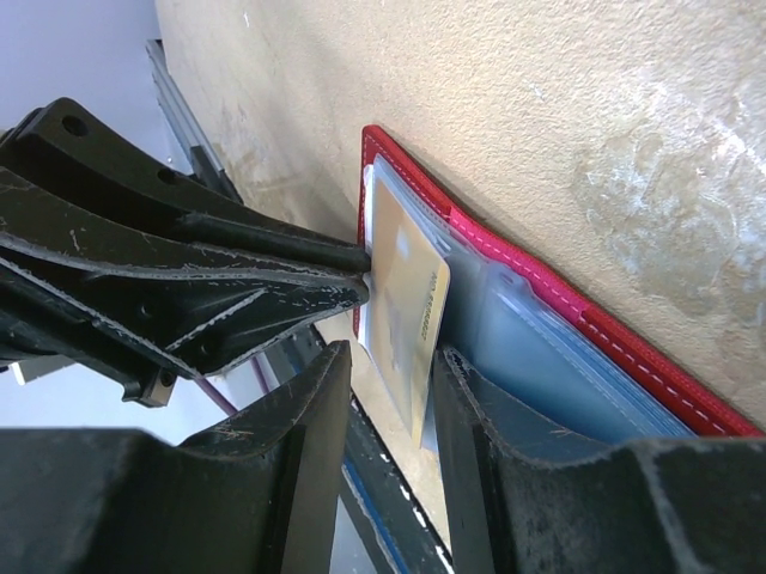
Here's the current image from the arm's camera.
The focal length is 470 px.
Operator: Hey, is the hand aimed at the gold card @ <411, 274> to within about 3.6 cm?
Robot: Yes.
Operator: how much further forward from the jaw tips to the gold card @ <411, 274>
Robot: 1.4 cm.
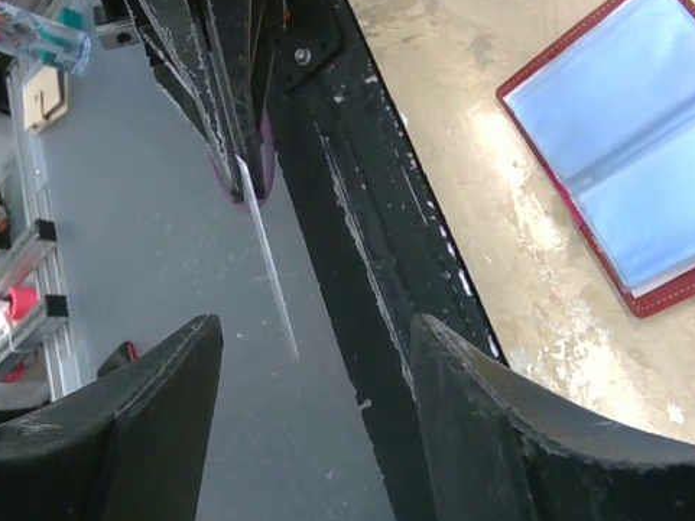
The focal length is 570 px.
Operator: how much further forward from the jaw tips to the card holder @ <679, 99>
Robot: 15.6 cm.
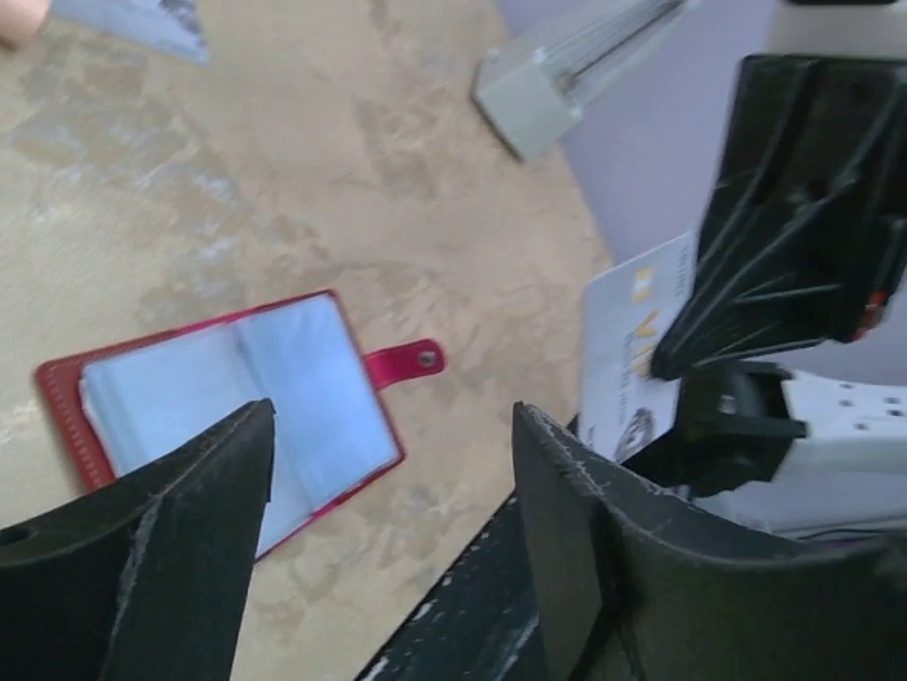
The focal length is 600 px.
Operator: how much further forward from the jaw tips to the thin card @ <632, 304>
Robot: 4.9 cm.
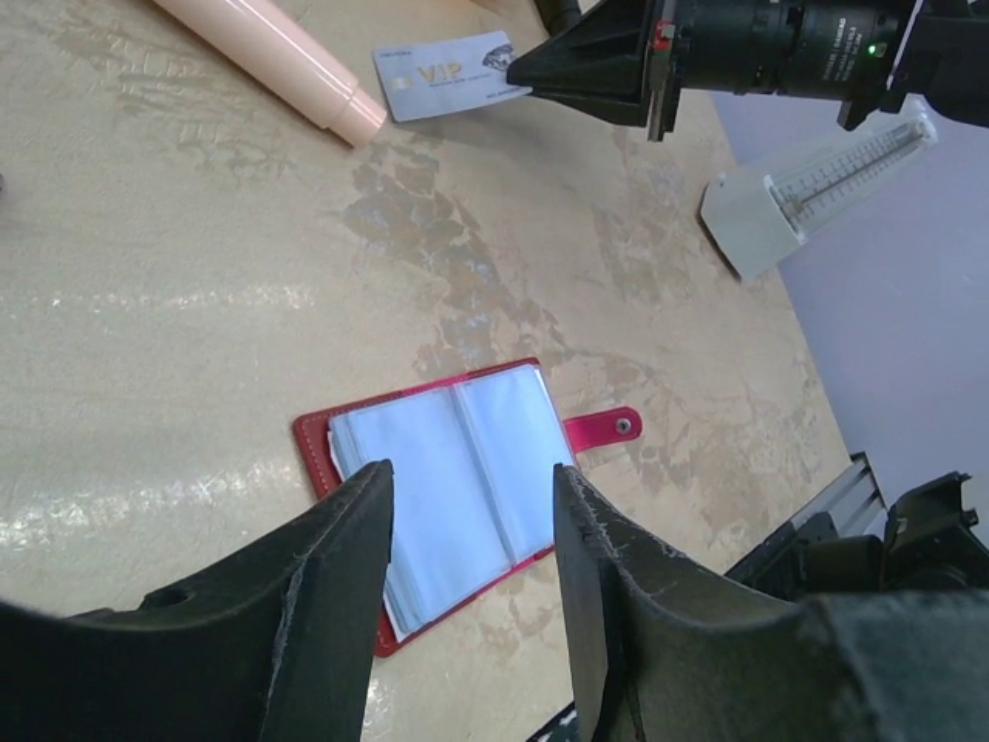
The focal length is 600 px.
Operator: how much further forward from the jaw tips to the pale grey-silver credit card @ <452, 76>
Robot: 29.0 cm.
